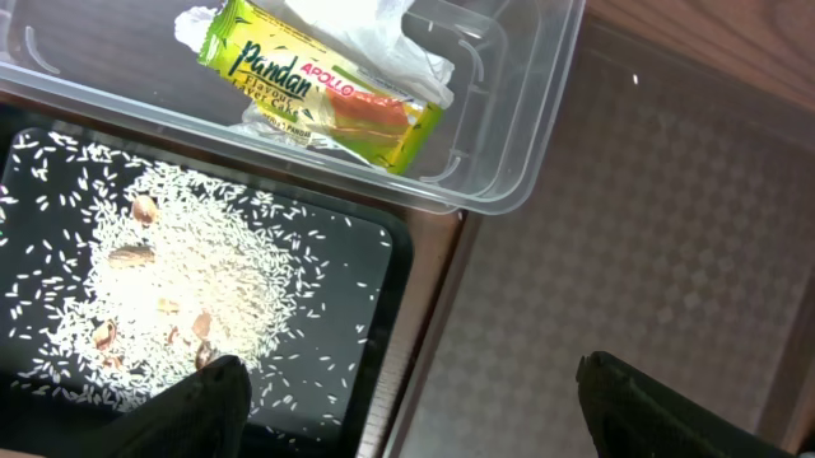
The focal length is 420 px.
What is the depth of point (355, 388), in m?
0.292
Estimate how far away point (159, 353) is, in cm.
27.4
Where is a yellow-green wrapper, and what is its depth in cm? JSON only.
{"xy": [318, 94], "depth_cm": 24.8}
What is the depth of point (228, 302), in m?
0.278
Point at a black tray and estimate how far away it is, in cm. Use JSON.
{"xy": [38, 419], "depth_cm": 26.7}
